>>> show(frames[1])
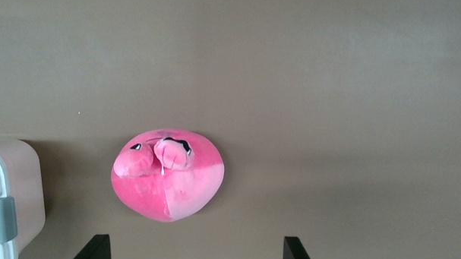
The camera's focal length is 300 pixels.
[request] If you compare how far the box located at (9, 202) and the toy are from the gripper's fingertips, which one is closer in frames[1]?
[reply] the toy
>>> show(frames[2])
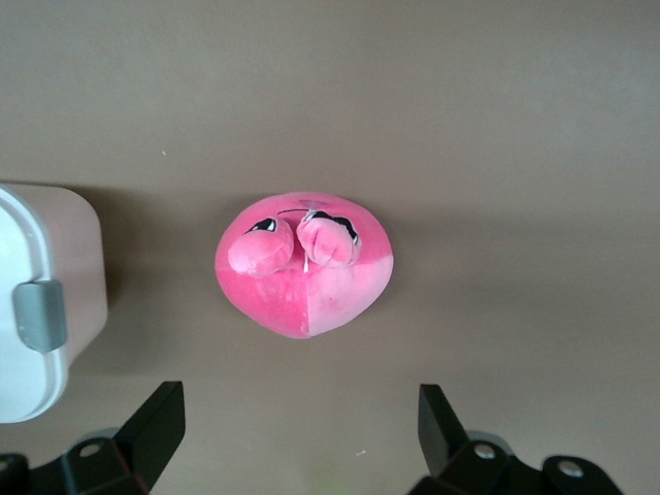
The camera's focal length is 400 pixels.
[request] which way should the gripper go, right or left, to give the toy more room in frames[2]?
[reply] right
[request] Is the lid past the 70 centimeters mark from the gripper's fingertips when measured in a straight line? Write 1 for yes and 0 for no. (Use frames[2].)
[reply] 0
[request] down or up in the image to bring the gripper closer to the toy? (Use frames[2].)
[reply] up
